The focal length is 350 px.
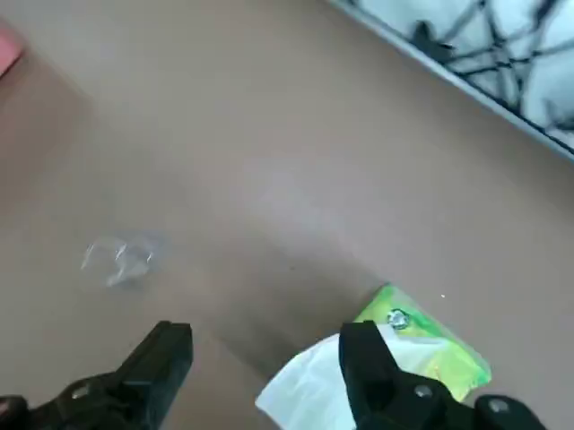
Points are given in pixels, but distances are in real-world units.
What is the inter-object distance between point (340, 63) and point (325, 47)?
0.023m

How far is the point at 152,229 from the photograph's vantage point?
34.6 cm

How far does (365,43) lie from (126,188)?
283 millimetres

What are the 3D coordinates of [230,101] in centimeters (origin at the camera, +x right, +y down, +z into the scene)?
(-6.1, -11.9, 35.2)

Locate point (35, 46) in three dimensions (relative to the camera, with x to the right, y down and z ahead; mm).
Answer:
(-284, -193, 384)

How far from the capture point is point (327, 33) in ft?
1.144

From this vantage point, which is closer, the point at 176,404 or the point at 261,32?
the point at 176,404

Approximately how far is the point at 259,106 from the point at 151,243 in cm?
17.5

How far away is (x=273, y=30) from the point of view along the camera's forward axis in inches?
14.00

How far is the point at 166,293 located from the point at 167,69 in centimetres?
23.2

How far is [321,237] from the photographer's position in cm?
32.7

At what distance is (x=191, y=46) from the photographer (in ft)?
1.193

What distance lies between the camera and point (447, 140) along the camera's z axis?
32.4 centimetres

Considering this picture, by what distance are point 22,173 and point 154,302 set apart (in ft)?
0.672

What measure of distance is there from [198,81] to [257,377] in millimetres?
299

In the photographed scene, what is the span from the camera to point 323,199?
13.03 inches

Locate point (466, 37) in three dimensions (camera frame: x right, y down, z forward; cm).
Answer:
(17.1, -17.6, 33.2)

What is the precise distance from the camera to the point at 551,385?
293 mm

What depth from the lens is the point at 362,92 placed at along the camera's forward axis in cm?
33.8

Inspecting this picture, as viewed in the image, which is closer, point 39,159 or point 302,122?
point 302,122

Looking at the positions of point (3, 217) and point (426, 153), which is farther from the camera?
point (3, 217)
